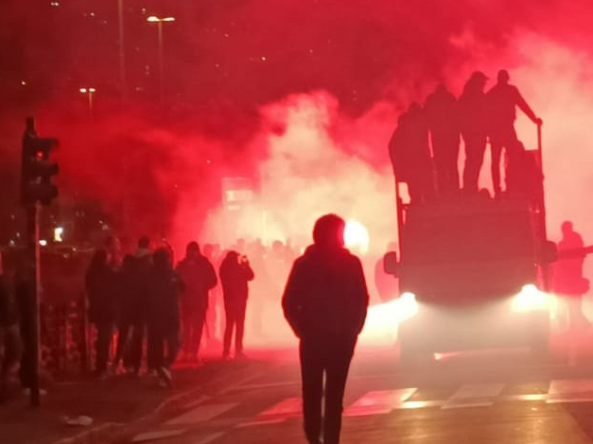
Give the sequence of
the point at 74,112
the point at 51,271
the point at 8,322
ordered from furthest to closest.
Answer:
the point at 74,112, the point at 51,271, the point at 8,322

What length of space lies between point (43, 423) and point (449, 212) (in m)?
7.00

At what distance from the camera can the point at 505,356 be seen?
80.7 ft

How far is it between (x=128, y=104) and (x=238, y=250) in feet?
69.4

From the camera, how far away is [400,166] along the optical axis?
2482cm

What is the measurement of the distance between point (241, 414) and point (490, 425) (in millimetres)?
4514

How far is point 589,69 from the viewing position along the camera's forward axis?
52222 millimetres

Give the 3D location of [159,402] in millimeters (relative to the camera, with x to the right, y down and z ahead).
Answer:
(-1466, 1959, 20997)

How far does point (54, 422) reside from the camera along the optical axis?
61.5 feet

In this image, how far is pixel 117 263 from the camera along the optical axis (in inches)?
1003

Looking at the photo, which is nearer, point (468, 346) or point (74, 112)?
point (468, 346)

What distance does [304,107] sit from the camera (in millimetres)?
59327

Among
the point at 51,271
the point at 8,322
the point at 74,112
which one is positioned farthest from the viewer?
the point at 74,112

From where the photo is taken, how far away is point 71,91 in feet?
230

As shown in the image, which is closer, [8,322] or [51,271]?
[8,322]

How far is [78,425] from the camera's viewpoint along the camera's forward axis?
18.4 metres

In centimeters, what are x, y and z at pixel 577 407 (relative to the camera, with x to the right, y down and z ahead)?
(254, 169, 1715)

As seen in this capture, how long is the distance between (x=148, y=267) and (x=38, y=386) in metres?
3.73

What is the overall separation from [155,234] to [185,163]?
9760mm

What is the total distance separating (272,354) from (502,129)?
765cm

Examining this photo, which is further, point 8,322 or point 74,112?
point 74,112

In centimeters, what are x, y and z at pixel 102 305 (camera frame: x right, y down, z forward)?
(-244, 106, 2474)

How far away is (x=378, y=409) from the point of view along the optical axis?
60.8 ft
